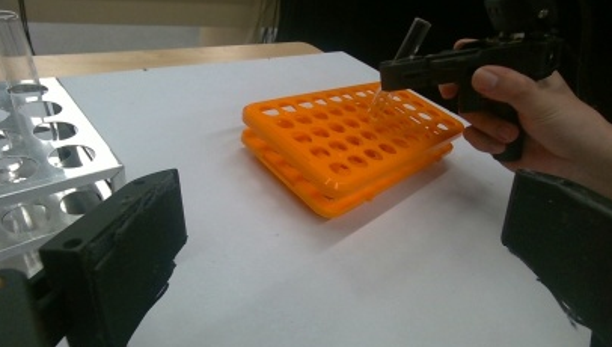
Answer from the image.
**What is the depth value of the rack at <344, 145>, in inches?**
Estimated at 11.1 inches.

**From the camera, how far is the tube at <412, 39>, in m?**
Roughly 0.294 meters.

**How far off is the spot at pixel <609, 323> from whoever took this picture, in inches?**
The depth is 2.6 inches.

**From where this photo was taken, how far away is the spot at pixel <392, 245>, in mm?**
About 271 millimeters from the camera.

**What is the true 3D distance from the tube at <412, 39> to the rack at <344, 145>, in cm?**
Around 11.6 centimeters.

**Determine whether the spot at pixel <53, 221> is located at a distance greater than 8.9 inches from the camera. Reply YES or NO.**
NO

